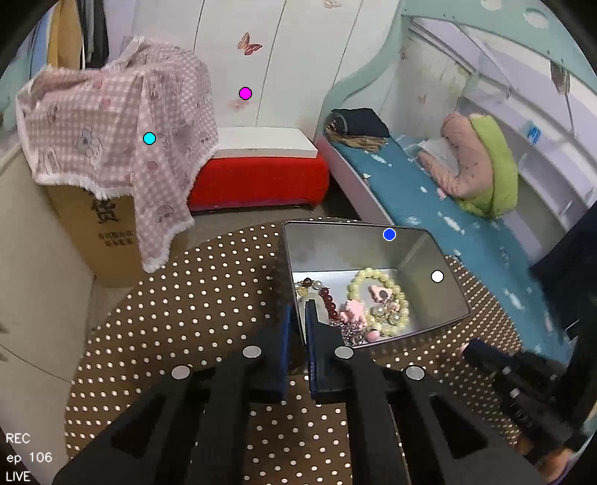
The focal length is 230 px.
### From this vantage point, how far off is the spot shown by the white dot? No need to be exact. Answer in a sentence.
I'd say 0.19 meters.

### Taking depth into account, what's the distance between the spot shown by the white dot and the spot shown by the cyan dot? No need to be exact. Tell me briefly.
Around 0.59 meters, point to point.

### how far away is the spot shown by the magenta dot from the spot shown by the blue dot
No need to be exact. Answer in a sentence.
I'd say 1.24 meters.

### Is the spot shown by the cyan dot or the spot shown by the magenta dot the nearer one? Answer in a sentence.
The closer one is the spot shown by the cyan dot.

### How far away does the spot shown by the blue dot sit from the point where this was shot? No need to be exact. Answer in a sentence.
It's about 0.19 meters away.

